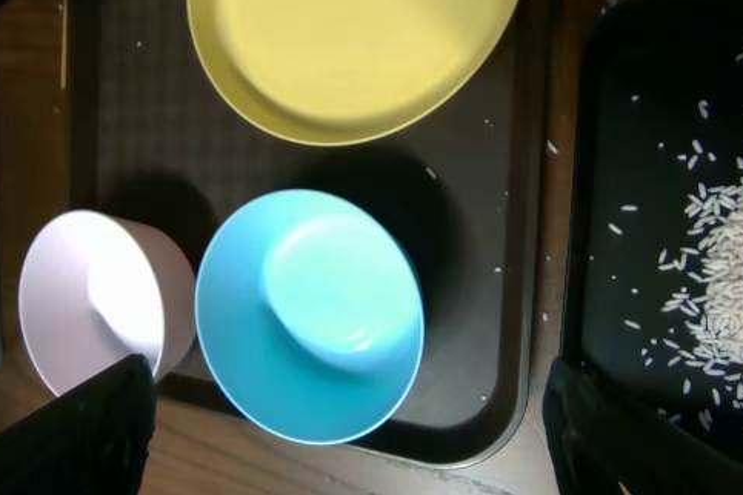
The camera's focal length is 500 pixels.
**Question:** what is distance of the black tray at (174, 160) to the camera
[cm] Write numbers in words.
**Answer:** thirty-two centimetres

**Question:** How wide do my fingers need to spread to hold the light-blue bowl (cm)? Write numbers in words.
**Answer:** twelve centimetres

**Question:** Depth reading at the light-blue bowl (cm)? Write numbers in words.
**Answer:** twenty-eight centimetres

